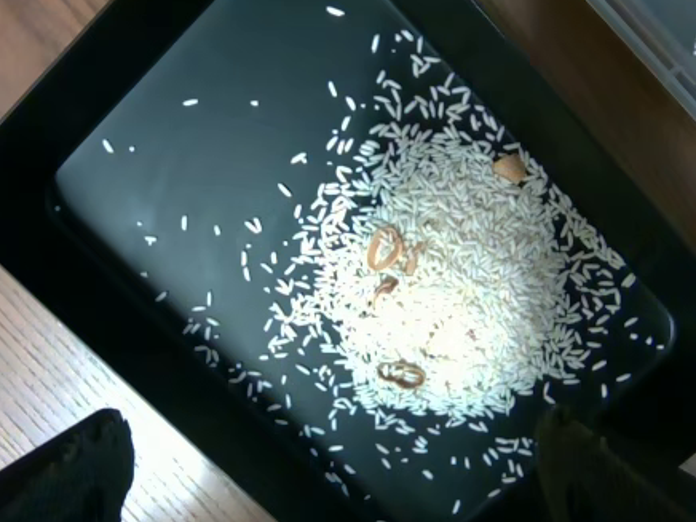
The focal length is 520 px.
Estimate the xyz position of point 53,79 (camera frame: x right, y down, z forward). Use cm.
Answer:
(-10.3, -6.3, 17.4)

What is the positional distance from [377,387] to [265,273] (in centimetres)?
7.2

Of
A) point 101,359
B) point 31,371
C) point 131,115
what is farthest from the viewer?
point 31,371

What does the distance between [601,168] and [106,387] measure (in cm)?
23.1

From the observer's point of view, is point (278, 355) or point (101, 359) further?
point (278, 355)

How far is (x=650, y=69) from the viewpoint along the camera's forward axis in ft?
0.70

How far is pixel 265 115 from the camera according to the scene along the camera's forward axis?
216 mm

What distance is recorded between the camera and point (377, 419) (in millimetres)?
241

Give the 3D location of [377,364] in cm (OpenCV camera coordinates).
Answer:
(1.3, 4.7, 23.5)

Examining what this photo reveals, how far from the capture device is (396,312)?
230 mm

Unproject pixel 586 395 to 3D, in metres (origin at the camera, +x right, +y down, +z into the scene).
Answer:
(0.109, 0.062, 0.242)

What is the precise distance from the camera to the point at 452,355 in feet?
0.77

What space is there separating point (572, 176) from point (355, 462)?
0.525 ft

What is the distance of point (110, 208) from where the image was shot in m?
0.22

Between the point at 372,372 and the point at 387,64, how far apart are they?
13.4 cm

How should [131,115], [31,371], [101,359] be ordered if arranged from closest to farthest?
1. [101,359]
2. [131,115]
3. [31,371]

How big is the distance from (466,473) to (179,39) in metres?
0.23

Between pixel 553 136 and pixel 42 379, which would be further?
pixel 42 379

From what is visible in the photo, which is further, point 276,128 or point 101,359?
point 276,128

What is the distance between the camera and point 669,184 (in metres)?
0.23

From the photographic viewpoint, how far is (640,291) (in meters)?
0.23

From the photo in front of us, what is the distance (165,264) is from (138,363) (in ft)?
0.15

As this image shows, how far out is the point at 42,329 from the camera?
23.2 cm
